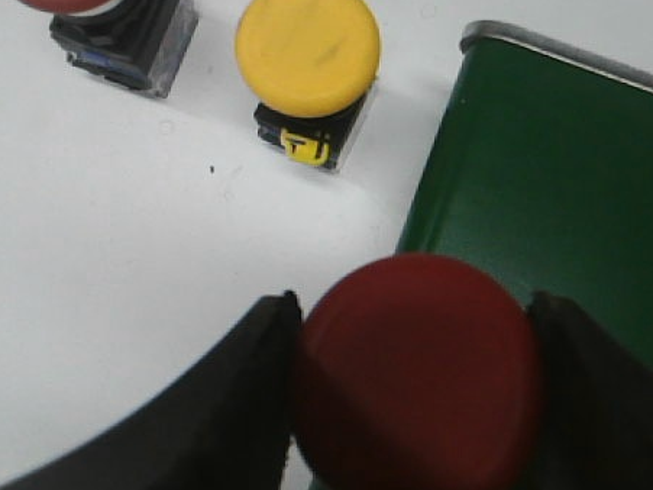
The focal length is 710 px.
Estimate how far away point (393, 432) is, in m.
0.104
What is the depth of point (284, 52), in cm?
18.5
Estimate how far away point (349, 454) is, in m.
0.104
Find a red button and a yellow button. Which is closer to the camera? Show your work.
Red button: at (416, 373), depth ≈ 10.7 cm
Yellow button: at (306, 44), depth ≈ 18.6 cm
Depths: 10.7 < 18.6
Answer: red button
